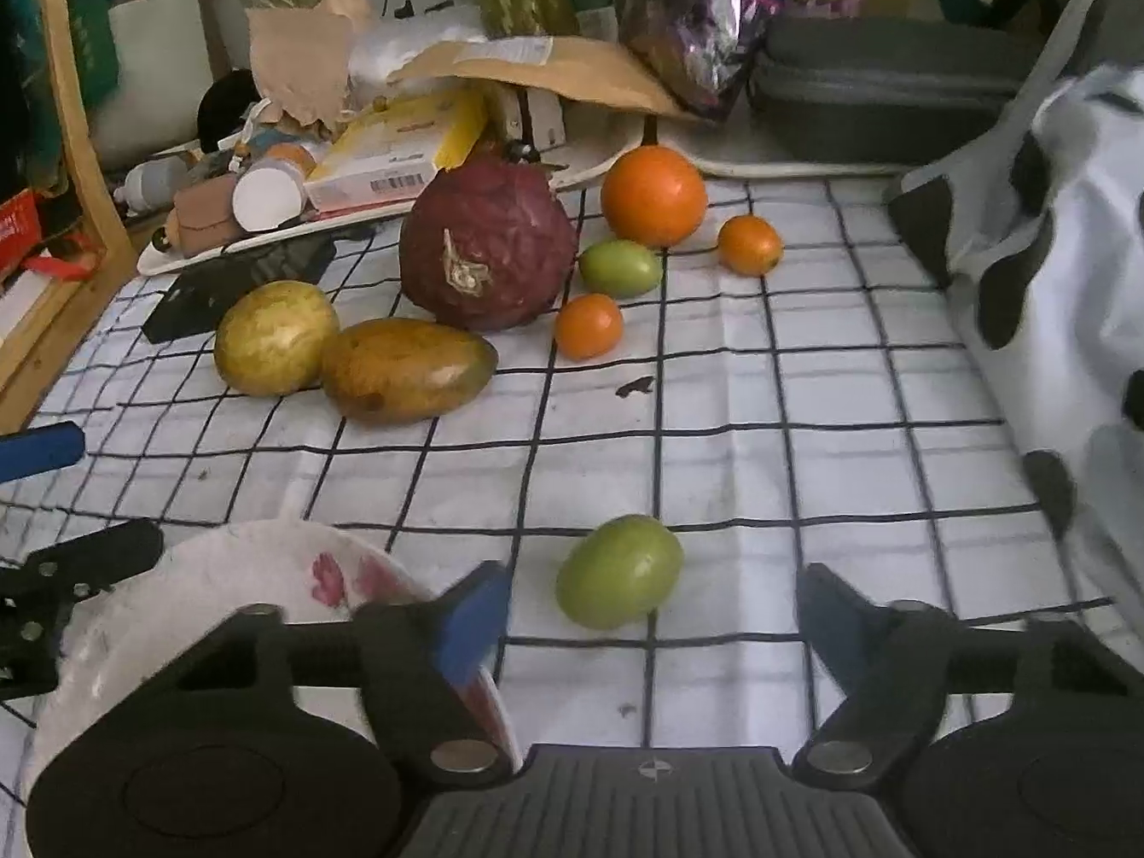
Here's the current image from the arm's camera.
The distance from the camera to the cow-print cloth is 18.7 centimeters.
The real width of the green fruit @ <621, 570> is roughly 3.9 centimeters.
